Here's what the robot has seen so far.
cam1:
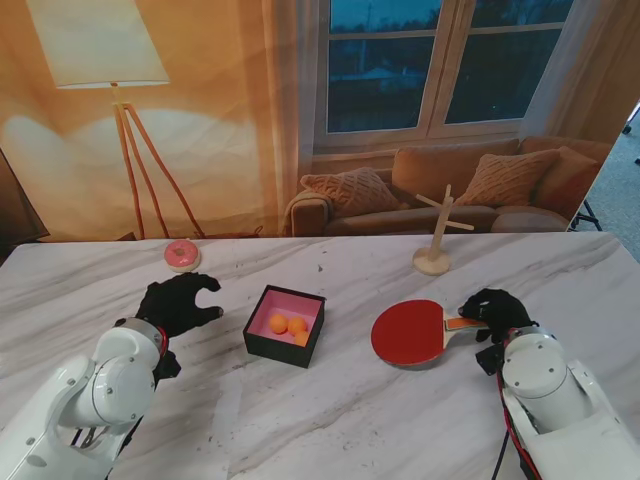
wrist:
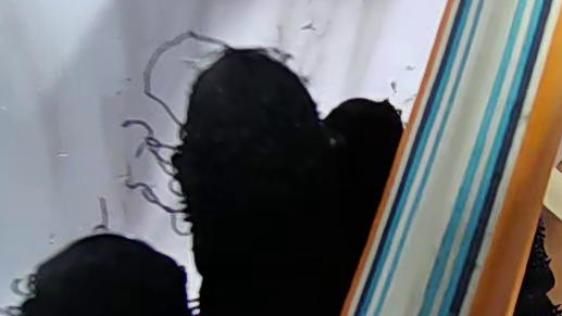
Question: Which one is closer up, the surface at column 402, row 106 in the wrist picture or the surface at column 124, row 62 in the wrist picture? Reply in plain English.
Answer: The surface at column 124, row 62 in the wrist picture.

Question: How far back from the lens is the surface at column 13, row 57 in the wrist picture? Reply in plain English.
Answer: I'd estimate 5.5 inches.

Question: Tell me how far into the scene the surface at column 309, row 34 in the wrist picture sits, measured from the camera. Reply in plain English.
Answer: It's 7.4 inches away.

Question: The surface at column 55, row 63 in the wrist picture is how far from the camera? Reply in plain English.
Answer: That's 5.8 inches.

